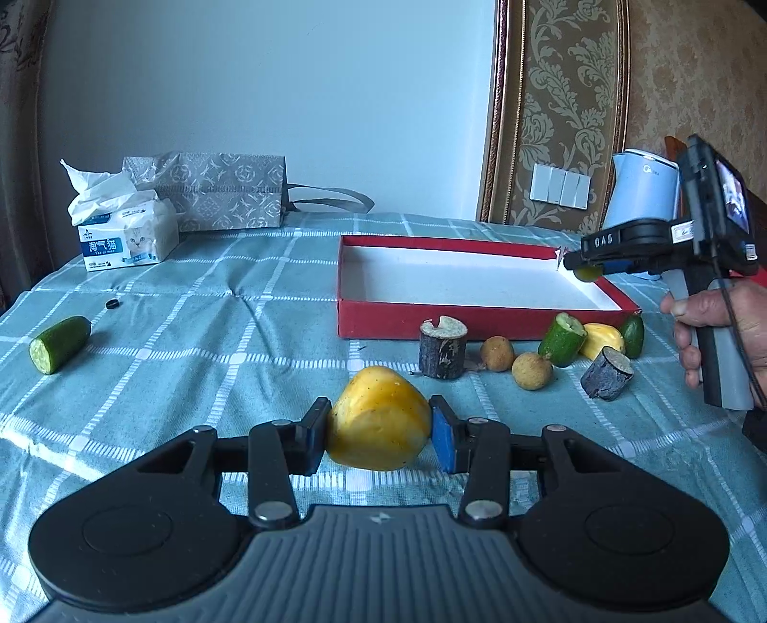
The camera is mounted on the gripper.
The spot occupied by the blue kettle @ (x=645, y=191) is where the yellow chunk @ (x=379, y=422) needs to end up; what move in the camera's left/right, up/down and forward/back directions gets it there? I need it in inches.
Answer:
19 to the right; 11 up; 14 forward
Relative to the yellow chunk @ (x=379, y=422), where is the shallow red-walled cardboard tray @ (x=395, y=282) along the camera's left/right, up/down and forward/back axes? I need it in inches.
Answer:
1 to the right; 3 up; 11 forward
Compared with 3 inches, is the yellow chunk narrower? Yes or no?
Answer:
yes
